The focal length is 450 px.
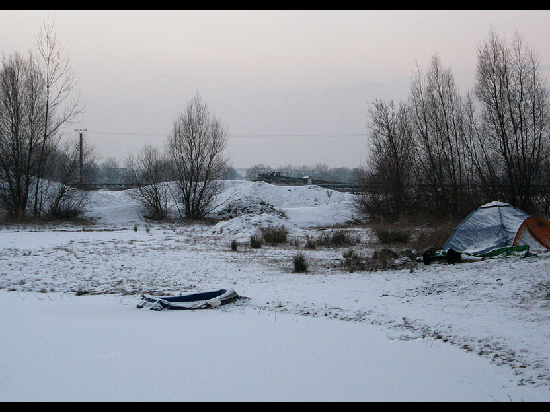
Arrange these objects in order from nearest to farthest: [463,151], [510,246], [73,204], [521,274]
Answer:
[521,274]
[510,246]
[463,151]
[73,204]

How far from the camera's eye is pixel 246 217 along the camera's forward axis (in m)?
23.4

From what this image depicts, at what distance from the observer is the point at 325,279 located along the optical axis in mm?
9435

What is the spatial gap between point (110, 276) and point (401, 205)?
837 inches

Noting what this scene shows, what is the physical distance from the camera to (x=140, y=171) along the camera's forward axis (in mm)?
34377

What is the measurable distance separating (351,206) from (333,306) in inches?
1027

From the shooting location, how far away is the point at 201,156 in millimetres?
32052

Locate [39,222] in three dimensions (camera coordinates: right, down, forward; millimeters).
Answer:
(-13377, 959, 25665)

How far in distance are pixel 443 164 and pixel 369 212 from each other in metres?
5.66

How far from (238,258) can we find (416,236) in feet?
25.7

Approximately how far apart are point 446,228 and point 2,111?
25.1m

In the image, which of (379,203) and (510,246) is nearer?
(510,246)

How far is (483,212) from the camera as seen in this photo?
477 inches

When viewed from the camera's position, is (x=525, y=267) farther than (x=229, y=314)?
Yes

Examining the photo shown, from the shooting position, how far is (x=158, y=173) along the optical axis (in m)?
33.9

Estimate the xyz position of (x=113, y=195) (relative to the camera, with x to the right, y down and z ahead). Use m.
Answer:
(-13.97, -0.88, 38.97)

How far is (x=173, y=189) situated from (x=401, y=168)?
16.8 m

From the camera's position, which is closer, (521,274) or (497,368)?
(497,368)

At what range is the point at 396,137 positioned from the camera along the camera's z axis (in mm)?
28226

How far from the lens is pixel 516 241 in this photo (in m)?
10.7

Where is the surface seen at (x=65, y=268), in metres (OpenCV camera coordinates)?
(-4.66, 1.39, 10.04)

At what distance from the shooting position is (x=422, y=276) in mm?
9127

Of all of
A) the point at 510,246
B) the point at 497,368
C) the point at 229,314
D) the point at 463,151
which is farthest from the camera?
the point at 463,151
